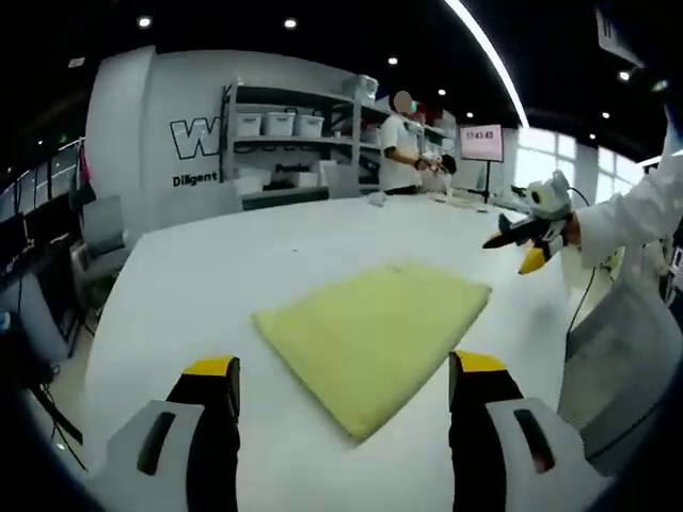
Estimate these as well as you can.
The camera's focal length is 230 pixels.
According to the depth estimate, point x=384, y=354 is 24.7 cm from the camera.
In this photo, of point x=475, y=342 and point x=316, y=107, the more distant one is point x=316, y=107.
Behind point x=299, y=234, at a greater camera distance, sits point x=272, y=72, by 140.9 cm.
